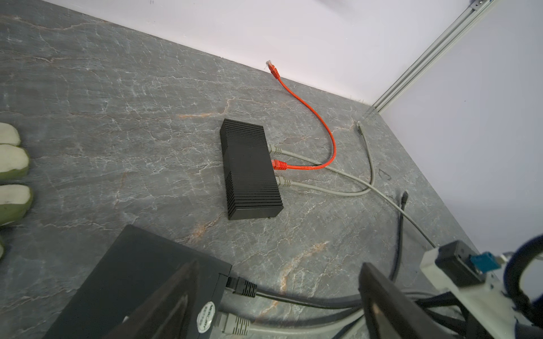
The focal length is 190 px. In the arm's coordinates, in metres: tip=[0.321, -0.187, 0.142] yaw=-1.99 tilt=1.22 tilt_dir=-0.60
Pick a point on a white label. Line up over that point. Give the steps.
White label: pixel (206, 314)
Going straight down, the gripper lands at: (218, 307)
Offset right in the picture ≈ -0.010 m
Offset up in the picture ≈ -0.005 m
Picture right, in the arm's axes = (cos(yaw), sin(yaw)) = (cos(-1.99), sin(-1.99)) = (-0.407, -0.913)
Picture up, in the arm's axes = (-sin(yaw), cos(yaw)) = (0.913, -0.407)
Move = offset right × picture right + offset up × picture up = -0.010 × (-0.407, -0.913) + (-0.005) × (0.913, -0.407) = (0.000, 0.011) m
Target = tip + move = (0.321, -0.187) + (0.000, 0.011) = (0.321, -0.176) m
Length of the move = √(0.000² + 0.011²) = 0.011 m
Lined up already (within 0.02 m)? 0.011 < 0.02, so yes
